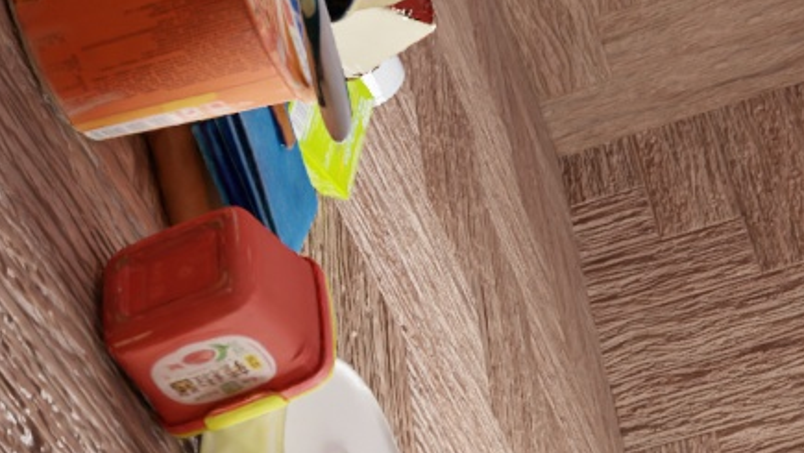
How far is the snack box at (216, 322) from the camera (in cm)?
76.7
